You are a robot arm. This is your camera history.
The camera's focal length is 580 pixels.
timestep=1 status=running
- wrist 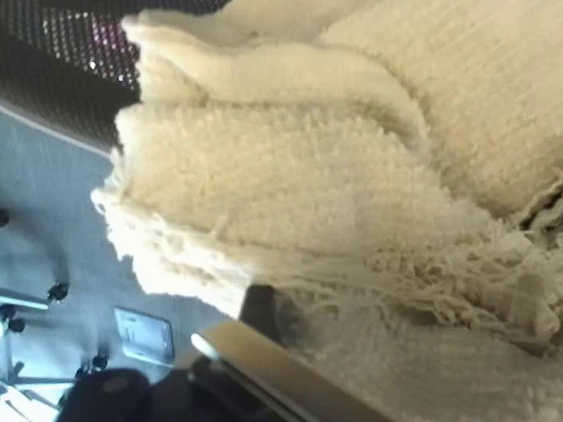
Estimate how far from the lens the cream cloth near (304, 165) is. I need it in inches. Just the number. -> 6.1
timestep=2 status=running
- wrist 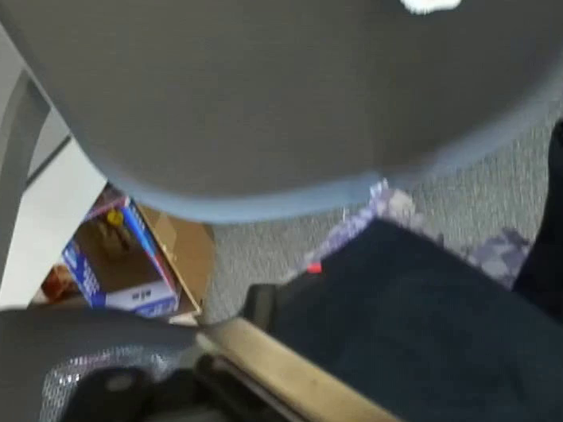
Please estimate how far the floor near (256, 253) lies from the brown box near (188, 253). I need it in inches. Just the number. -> 9.1
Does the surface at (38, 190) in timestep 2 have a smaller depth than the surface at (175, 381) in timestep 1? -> No.
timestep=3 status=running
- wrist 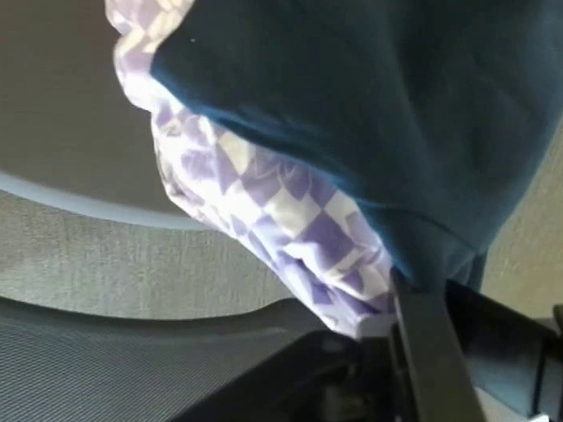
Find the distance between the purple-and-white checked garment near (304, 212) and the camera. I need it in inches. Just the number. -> 6.1
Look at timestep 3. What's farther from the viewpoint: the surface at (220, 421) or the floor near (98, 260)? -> floor near (98, 260)
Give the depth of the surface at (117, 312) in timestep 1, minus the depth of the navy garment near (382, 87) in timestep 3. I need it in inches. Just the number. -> 91.8
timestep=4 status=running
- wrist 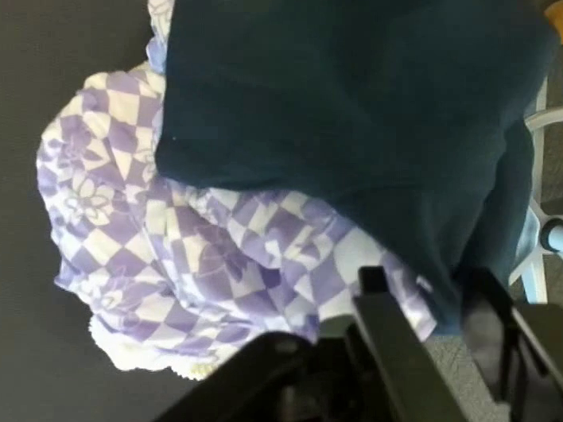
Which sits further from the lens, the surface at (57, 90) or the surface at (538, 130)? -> surface at (538, 130)
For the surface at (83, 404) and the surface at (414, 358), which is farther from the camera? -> surface at (83, 404)
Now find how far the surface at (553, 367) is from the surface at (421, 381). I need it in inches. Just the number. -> 1.3
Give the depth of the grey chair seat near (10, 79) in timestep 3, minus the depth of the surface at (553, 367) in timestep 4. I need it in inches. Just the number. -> 19.3
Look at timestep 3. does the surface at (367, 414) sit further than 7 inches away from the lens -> No.
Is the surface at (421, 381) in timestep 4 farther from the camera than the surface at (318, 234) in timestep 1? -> No.
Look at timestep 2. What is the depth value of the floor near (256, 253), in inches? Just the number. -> 59.4
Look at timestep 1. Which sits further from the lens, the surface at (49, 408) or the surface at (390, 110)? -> surface at (49, 408)
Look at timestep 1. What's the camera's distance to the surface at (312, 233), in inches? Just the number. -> 6.3
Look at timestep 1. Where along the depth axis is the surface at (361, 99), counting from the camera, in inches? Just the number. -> 6.4
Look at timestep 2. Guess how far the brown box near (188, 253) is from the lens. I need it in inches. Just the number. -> 52.3
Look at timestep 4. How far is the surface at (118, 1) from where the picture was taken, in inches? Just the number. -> 13.3
